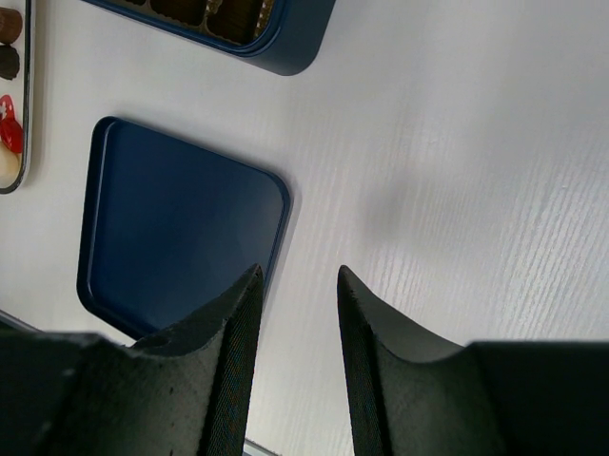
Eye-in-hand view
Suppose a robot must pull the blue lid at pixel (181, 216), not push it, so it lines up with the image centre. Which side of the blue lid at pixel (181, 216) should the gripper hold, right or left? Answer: right
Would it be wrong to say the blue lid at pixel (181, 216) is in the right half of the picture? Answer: yes
